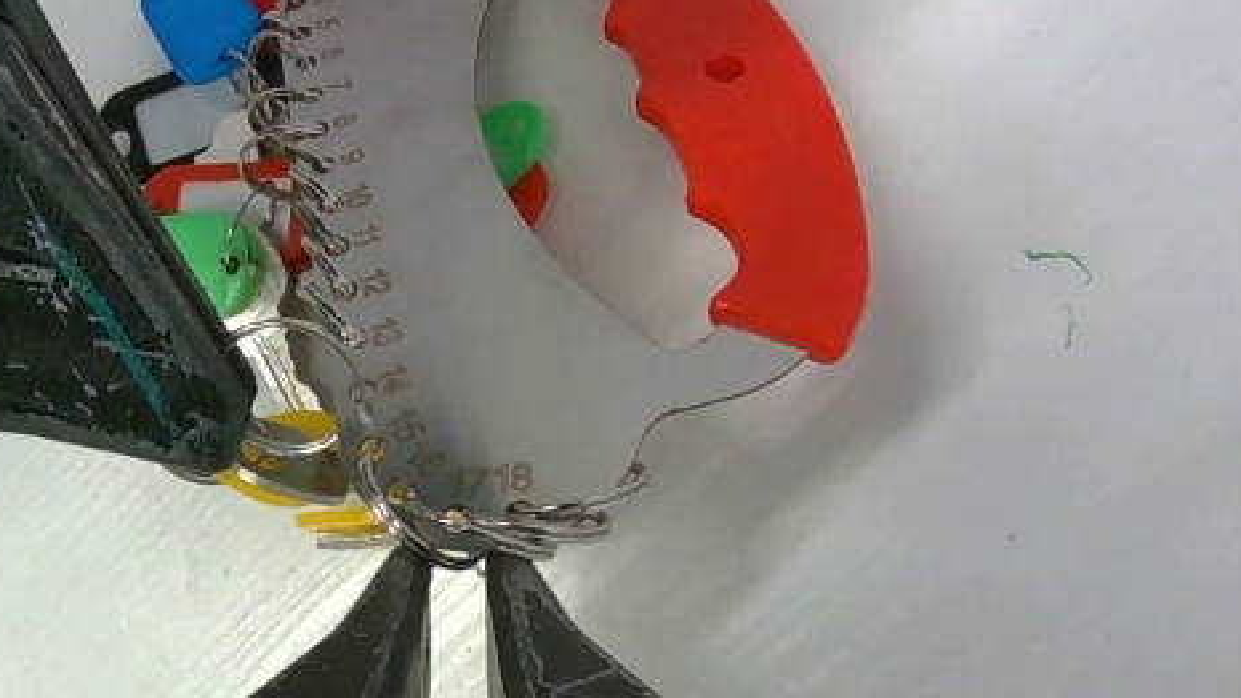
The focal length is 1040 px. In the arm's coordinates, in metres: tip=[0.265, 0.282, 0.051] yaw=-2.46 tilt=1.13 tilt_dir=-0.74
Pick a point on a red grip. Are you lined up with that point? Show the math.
Red grip: pixel (733, 94)
Where the gripper would land, going straight down: (458, 563)
Error right in the picture: about 0.042 m
Error up in the picture: about 0.077 m
Picture right, in the arm's axes = (cos(yaw), sin(yaw)) = (cos(-2.46), sin(-2.46)) = (-0.777, -0.630)
Picture up, in the arm's axes = (-sin(yaw), cos(yaw)) = (0.630, -0.777)
Move = error right * picture right + error up * picture up = 0.042 * (-0.777, -0.630) + 0.077 * (0.630, -0.777) = (0.016, -0.086) m
Target = tip + move = (0.265, 0.282) + (0.016, -0.086) = (0.281, 0.196) m
Length of the move = sqrt(0.016^2 + (-0.086)^2) = 0.087 m
Lined up (within 0.02 m)? 0.087 >= 0.02, so no
